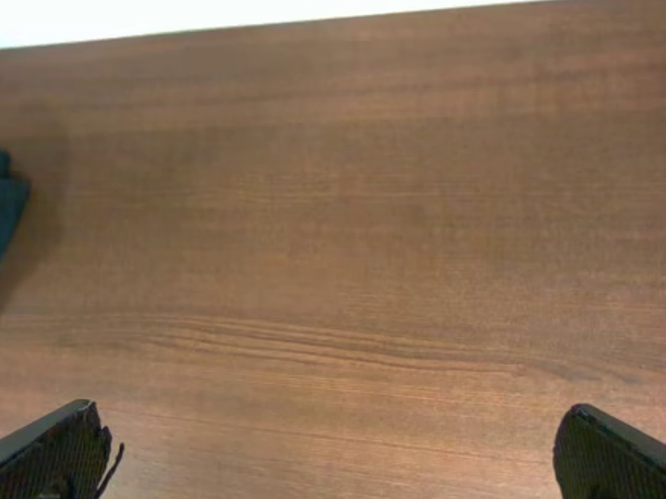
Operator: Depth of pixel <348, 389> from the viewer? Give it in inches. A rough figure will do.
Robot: 19
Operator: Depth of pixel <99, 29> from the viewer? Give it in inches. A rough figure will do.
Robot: 26
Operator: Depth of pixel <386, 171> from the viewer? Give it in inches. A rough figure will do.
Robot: 21
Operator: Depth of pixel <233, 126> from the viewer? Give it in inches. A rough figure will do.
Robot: 23
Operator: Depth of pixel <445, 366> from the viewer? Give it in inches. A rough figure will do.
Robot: 18
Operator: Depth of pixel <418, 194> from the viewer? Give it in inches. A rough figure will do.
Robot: 20
